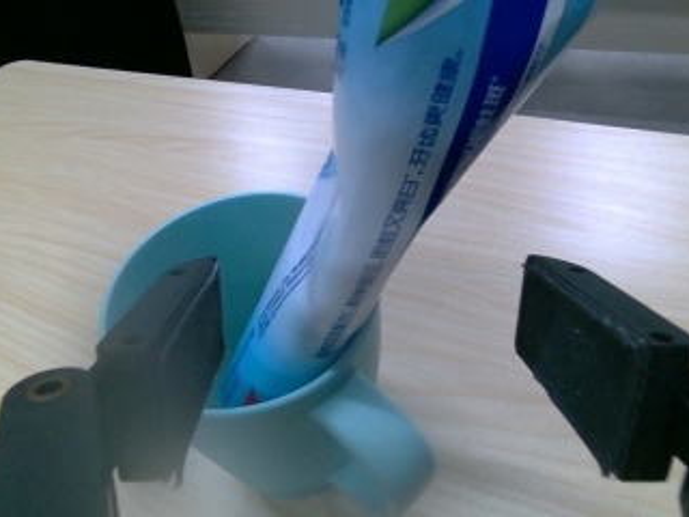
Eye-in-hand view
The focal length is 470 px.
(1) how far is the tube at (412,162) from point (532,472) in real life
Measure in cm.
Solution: 16.6 centimeters
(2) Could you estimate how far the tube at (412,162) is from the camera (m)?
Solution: 0.083 meters
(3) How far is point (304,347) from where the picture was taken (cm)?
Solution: 12.3 centimeters
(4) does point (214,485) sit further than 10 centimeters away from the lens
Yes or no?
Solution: Yes
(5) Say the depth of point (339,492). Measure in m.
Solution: 0.195 meters
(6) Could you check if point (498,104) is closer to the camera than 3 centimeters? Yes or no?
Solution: No
